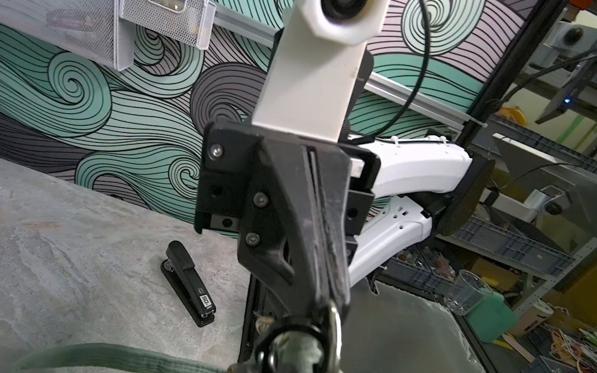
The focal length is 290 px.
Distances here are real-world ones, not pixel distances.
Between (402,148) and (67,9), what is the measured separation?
22.64 inches

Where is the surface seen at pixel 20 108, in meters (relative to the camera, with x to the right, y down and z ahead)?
(-0.634, -0.168, 0.608)

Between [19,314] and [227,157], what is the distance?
437 mm

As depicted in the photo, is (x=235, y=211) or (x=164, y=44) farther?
(x=164, y=44)

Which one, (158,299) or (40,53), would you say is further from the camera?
(40,53)

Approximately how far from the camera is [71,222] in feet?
1.698

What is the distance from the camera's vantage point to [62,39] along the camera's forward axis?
490mm

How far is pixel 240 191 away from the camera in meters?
0.155

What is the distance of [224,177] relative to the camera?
0.152 meters

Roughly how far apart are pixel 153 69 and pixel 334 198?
2.006 ft

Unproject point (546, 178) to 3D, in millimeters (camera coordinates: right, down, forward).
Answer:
(523, -11, 684)

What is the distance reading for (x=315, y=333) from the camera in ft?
0.304

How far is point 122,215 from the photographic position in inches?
23.36

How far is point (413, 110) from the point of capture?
0.619m

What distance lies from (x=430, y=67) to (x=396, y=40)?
0.085 meters

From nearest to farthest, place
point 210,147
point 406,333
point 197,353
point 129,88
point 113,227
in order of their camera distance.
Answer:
point 210,147, point 197,353, point 113,227, point 129,88, point 406,333

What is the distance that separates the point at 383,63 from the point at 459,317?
0.662 m

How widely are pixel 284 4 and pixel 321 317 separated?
584mm

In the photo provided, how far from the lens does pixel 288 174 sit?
128 millimetres

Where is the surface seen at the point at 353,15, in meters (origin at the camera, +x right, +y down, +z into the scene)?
(0.023, -0.069, 0.136)

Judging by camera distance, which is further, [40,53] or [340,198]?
[40,53]

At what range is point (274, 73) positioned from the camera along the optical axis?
0.505 ft

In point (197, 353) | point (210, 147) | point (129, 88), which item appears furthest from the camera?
point (129, 88)
